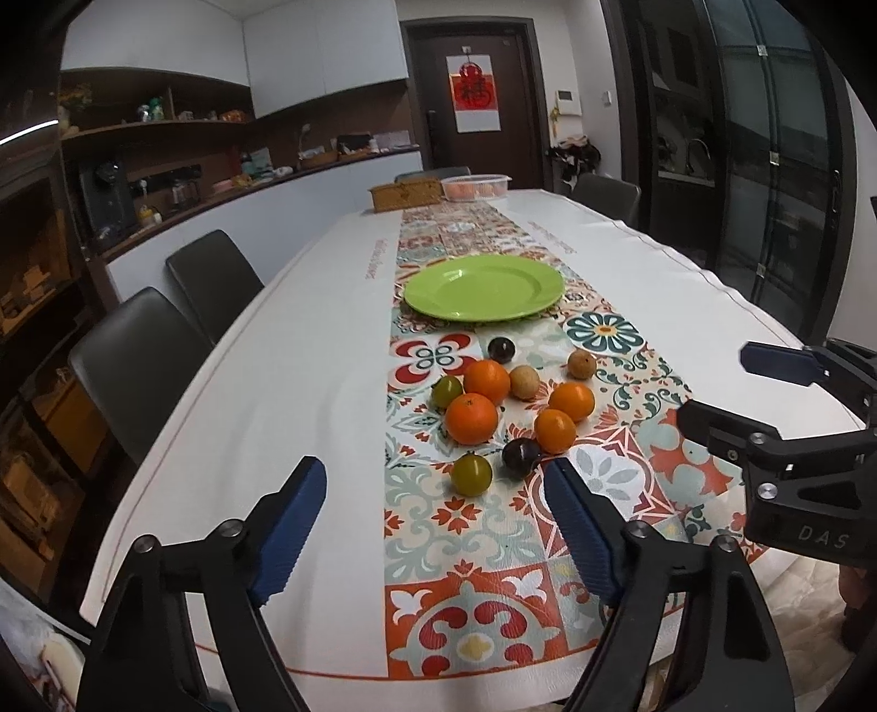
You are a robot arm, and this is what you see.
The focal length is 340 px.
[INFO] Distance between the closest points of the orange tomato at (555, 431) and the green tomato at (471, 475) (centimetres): 4.1
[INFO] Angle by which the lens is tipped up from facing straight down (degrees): 55
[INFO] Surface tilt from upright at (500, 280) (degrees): 86
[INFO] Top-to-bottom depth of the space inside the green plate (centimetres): 1.6
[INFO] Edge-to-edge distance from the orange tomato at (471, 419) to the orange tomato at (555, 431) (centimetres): 2.9
